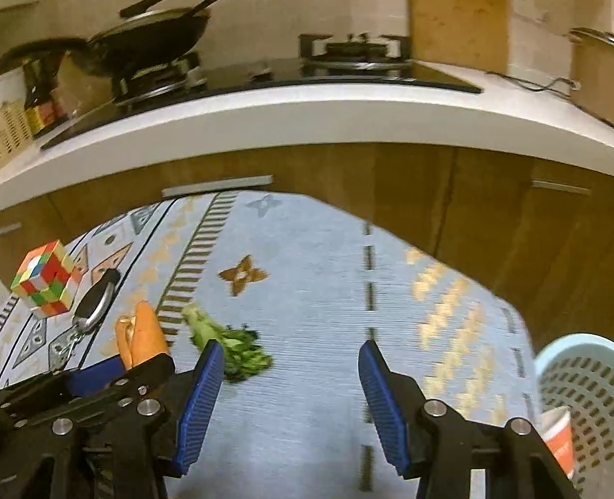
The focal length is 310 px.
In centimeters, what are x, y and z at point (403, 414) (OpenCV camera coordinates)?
(2.7, 4.5, 7.3)

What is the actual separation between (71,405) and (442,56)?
97.7cm

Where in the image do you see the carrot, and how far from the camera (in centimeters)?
(143, 334), 17.6 centimeters

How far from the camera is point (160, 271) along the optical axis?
0.27 m

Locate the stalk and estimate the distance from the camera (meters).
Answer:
(230, 344), 0.179 meters

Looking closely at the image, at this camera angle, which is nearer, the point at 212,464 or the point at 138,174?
the point at 212,464

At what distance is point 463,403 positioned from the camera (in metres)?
0.15

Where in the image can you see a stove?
[345,70]

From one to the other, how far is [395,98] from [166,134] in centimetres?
25.4

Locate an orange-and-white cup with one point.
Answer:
(557, 442)

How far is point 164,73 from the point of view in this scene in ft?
1.67

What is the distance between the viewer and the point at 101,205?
372 millimetres

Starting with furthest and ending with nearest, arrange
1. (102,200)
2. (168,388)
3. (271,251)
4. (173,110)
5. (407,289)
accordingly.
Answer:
(102,200), (173,110), (271,251), (407,289), (168,388)

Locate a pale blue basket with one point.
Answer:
(603, 429)

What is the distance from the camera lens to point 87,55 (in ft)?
1.16

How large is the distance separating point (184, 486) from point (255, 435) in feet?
0.18

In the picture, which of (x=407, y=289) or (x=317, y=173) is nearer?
(x=407, y=289)

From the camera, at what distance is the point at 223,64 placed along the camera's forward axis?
0.74 metres

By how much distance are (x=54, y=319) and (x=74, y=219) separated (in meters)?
0.23

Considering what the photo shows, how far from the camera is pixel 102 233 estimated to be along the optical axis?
0.34m

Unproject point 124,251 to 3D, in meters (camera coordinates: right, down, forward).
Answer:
(-0.201, -0.001, 0.298)

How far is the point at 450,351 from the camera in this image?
7.10 inches
